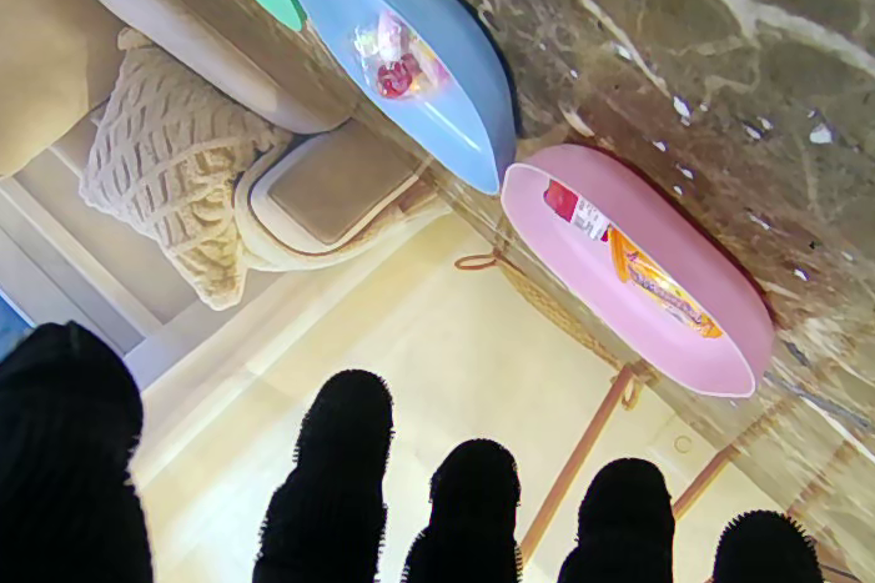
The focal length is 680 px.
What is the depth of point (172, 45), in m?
0.610
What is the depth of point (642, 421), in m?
0.592
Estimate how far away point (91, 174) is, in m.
0.608
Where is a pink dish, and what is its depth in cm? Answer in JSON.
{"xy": [717, 365], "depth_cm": 29.8}
